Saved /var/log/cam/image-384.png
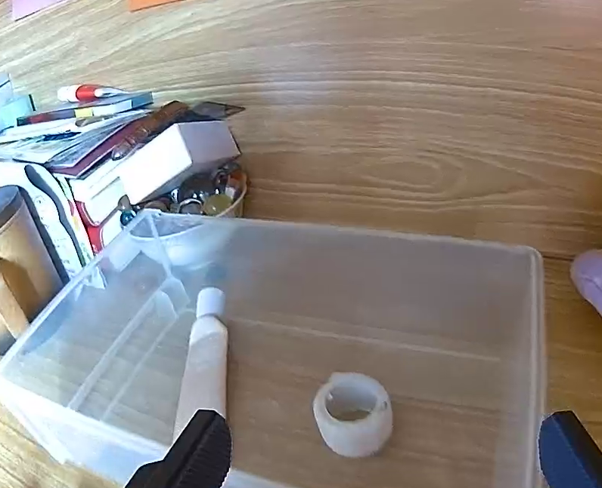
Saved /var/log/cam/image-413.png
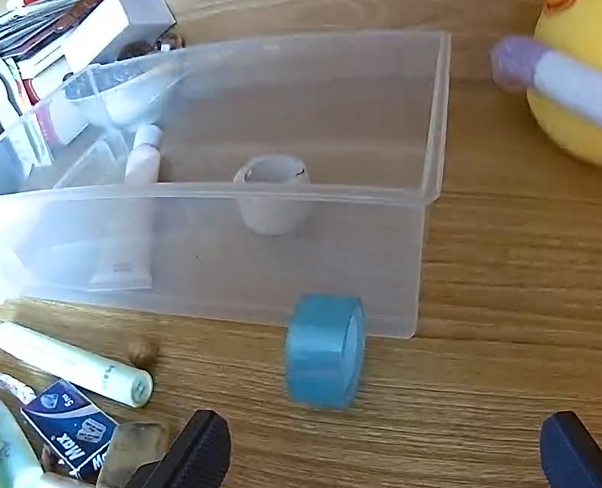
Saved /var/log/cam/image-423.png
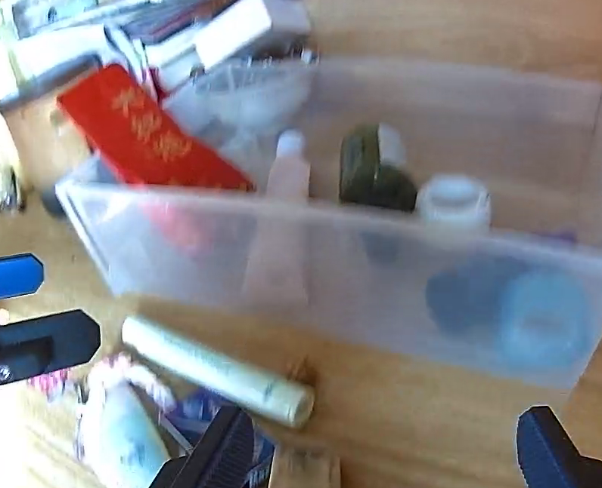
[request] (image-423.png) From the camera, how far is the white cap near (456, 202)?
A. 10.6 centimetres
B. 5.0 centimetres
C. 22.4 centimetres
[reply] C. 22.4 centimetres
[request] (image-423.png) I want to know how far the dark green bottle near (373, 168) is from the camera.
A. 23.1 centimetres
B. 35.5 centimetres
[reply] A. 23.1 centimetres
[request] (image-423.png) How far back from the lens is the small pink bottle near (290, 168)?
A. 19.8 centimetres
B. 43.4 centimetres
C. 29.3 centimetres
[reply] C. 29.3 centimetres
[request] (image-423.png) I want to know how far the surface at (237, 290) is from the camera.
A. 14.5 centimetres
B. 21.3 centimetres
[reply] B. 21.3 centimetres
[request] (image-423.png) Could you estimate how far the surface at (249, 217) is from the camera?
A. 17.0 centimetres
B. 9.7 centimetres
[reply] A. 17.0 centimetres
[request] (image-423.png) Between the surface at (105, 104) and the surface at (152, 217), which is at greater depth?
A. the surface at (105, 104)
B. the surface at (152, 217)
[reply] A. the surface at (105, 104)
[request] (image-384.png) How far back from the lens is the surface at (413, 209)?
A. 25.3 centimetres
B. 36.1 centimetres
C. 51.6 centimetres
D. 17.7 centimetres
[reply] B. 36.1 centimetres
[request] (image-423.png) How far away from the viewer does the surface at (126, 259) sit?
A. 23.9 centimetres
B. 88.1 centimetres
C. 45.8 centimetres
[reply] A. 23.9 centimetres
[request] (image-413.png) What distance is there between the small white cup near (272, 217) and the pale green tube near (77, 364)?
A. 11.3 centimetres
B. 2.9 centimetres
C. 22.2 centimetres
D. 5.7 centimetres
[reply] A. 11.3 centimetres
